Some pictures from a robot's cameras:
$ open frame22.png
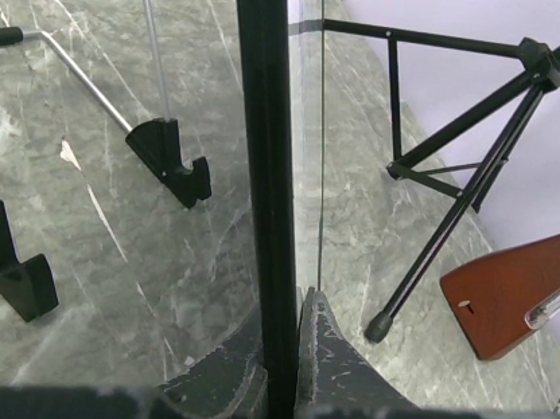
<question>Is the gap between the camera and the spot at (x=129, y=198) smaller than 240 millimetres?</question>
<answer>no</answer>
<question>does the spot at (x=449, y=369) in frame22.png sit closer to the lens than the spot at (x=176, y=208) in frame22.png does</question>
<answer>no</answer>
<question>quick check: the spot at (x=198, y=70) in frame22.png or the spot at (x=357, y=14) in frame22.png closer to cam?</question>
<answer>the spot at (x=198, y=70) in frame22.png</answer>
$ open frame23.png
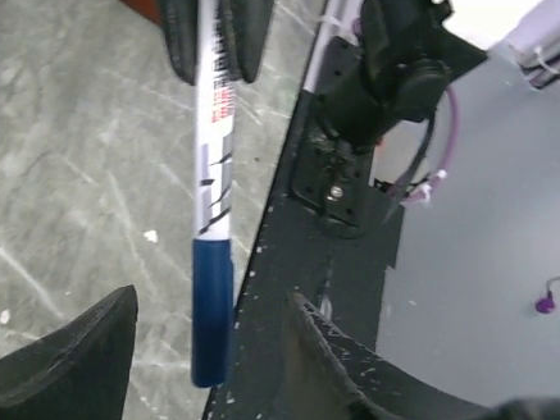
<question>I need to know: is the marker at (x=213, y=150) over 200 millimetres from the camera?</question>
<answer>no</answer>
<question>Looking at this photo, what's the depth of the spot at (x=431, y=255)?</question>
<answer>458 millimetres</answer>
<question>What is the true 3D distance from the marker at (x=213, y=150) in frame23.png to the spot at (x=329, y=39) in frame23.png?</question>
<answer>414 millimetres</answer>
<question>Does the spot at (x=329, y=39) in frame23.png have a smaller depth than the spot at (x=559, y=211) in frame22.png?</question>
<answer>yes</answer>
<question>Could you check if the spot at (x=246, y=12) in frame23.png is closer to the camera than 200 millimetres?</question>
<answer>yes</answer>
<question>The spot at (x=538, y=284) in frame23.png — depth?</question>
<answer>514 millimetres</answer>
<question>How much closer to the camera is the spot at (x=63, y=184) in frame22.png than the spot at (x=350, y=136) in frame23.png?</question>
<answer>90 millimetres</answer>
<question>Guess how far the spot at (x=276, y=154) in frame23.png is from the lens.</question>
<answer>424 millimetres</answer>
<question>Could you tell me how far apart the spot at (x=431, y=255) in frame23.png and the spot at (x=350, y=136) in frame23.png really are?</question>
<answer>128 millimetres</answer>
